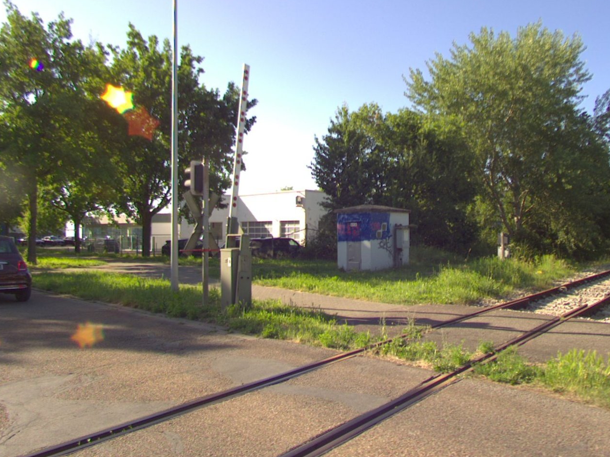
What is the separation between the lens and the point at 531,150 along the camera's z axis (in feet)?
109

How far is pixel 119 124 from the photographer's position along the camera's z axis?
75.1 feet

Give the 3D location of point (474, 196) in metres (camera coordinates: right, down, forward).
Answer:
(10.79, -1.97, 29.87)

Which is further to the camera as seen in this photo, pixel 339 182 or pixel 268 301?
pixel 339 182

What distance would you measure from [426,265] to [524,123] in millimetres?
16006

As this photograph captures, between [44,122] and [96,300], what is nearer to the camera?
[96,300]

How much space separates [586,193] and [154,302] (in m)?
33.0

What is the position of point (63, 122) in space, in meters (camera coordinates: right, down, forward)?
(-10.13, -4.35, 21.00)

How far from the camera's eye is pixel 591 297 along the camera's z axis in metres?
12.6

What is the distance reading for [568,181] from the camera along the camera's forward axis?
1166 inches

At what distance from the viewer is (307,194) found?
49.2 meters

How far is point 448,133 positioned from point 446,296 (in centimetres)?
2007

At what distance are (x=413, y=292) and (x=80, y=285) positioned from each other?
8.61 meters

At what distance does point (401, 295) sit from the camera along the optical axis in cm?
1143

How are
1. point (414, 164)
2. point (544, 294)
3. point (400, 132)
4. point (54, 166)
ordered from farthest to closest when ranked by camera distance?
1. point (400, 132)
2. point (414, 164)
3. point (54, 166)
4. point (544, 294)

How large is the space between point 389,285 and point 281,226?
128 ft

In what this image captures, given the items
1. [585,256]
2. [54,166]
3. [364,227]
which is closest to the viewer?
[364,227]

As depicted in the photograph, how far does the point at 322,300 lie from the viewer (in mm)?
11145

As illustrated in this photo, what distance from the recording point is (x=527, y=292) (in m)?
12.9

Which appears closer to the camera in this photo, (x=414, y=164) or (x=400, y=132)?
(x=414, y=164)

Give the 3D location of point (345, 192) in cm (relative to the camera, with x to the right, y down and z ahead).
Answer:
(232, -196, 2706)

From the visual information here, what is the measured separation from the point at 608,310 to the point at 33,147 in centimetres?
2057

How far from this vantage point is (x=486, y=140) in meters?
32.7
